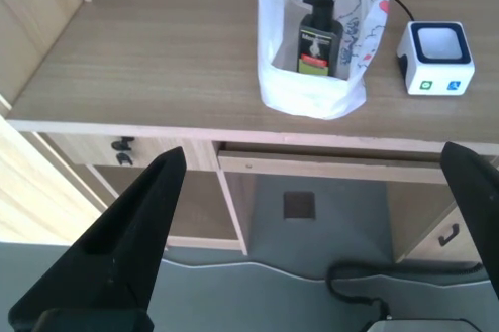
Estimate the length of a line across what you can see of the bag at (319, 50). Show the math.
True size ≈ 17.3 cm
Endpoints: (258, 50), (376, 50)
Size in pixels = 376 - 258 = 118 px
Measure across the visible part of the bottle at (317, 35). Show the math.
True size ≈ 6.3 cm
Endpoints: (299, 34), (341, 37)
Size in pixels = √((341 - 299)² + (37 - 34)²) = 42 px
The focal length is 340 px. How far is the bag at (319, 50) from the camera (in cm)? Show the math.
Distance = focal length · true size / size in pixels = 340 · 17.3 / 118 = 49.8 cm
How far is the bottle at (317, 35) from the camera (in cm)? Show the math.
Distance = focal length · true size / size in pixels = 340 · 6.3 / 42 = 51.0 cm
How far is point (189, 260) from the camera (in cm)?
114.6
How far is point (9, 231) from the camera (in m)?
1.03
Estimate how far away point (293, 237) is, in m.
1.19
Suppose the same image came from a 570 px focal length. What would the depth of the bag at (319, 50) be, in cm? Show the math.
Distance = focal length · true size / size in pixels = 570 · 17.3 / 118 = 83.6 cm
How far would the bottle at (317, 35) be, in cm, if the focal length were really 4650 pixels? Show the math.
Distance = focal length · true size / size in pixels = 4650 · 6.3 / 42 = 697.5 cm
